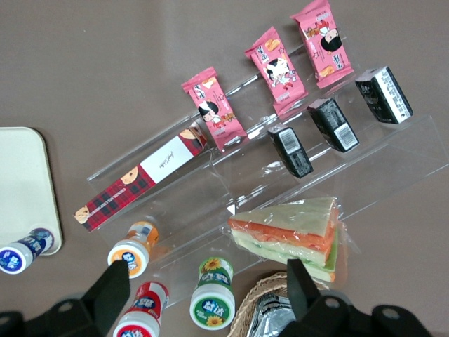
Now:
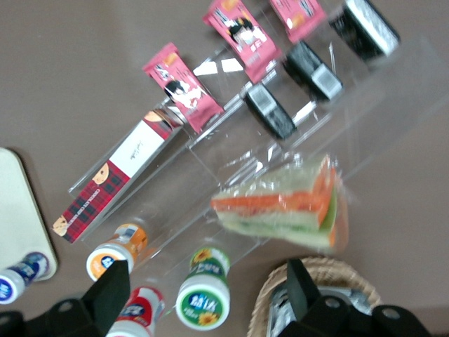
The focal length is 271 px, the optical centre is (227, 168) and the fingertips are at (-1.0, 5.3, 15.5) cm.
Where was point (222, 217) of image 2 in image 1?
[236, 235]
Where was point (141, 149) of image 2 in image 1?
[171, 160]
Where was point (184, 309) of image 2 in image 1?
[197, 311]
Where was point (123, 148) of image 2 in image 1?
[154, 156]
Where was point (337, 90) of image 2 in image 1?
[353, 145]
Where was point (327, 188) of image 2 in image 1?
[332, 230]
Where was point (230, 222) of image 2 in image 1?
[243, 240]
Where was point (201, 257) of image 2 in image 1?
[212, 265]
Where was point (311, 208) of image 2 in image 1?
[321, 249]
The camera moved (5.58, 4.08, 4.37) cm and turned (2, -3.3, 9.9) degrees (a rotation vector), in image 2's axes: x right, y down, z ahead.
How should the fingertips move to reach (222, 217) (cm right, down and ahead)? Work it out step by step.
Same point in image 1: (236, 235)
Lens distortion: small
Without the rotation = (236, 235) rotated by (-2, 3.3, -9.9) degrees = (264, 241)
Parallax in x = 264 - 222 = 42 px
Pixels from centre = 264 - 227 = 37 px
Depth = (focal length × move right - pixels from centre × move ahead) / parallax = (271 × 5.58 - 37 × 4.37) / 42 = (1512.18 - 161.69) / 42 = 1350.49 / 42 = 32.2 cm
Right of the camera = (x - centre x) × depth / focal length = (222 - 227) × 32.2 / 271 = -0.6 cm
Down from the camera = (y - centre y) × depth / focal length = (217 - 168) × 32.2 / 271 = 5.8 cm
From the fingertips = (right, down, depth) - fingertips = (-0.6, 5.8, 32.2) - (-1.0, 5.3, 15.5) = (0.4, 0.5, 16.7) cm
Between the fingers? no
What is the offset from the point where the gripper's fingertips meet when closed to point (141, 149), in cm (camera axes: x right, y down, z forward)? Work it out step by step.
Same point in image 1: (171, 160)
Lens distortion: small
Without the rotation = (171, 160) rotated by (-2, 3.3, -9.9) degrees = (187, 178)
Parallax in x = 187 - 141 = 46 px
Pixels from centre = 187 - 227 = -40 px
Depth = (focal length × move right - pixels from centre × move ahead) / parallax = (271 × 5.58 - (-40) × 4.37) / 46 = (1512.18 - (-174.8)) / 46 = 1686.98 / 46 = 36.7 cm
Right of the camera ≈ -11.8 cm
Down from the camera ≈ -2.7 cm
From the fingertips = (right, down, depth) - fingertips = (-11.8, -2.7, 36.7) - (-1.0, 5.3, 15.5) = (-10.8, -8.0, 21.2) cm
Between the fingers? no
